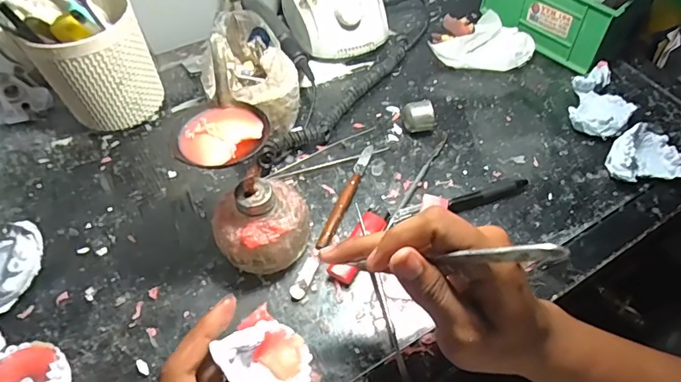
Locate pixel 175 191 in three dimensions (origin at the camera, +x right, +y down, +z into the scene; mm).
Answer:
(-151, 1, 468)

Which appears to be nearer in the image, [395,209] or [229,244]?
[229,244]

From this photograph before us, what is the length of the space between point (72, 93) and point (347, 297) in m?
0.317

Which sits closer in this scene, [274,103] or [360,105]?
[274,103]

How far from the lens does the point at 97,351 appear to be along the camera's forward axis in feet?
1.246

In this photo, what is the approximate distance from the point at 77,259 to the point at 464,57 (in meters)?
0.436

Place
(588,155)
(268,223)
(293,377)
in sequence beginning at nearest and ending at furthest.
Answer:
(293,377)
(268,223)
(588,155)

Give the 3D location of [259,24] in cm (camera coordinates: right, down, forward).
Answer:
(-7.4, -15.9, 46.9)

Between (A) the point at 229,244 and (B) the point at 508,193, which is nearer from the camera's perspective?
(A) the point at 229,244

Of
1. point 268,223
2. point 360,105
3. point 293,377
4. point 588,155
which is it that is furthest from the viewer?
point 360,105

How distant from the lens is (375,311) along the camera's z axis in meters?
0.381

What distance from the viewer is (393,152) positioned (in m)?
0.485

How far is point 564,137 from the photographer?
1.588ft

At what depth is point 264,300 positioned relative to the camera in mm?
396

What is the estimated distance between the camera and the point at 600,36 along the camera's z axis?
49.8cm

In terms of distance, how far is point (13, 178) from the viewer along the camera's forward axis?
1.605ft

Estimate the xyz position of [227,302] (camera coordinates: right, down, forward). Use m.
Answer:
(-0.066, 0.068, 0.299)

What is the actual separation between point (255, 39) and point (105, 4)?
0.481 feet

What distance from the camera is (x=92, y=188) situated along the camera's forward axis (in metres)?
0.477

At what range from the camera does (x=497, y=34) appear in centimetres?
54.8

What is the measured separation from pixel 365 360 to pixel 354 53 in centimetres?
35.3

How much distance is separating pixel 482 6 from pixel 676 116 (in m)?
0.271

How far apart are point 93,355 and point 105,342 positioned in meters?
0.011
